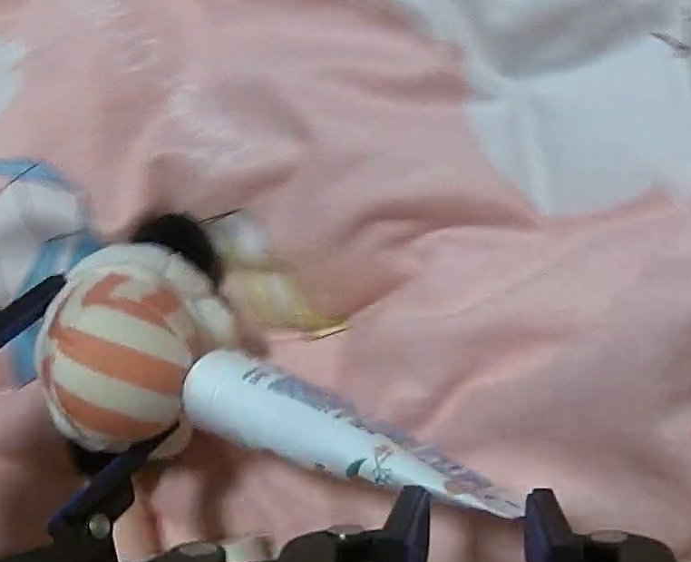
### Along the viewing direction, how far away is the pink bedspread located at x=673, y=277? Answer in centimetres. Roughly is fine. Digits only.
18

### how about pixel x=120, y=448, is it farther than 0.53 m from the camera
No

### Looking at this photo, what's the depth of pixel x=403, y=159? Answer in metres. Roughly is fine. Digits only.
0.25

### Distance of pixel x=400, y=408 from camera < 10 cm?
No

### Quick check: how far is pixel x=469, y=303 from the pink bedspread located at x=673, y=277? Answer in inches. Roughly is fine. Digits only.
3

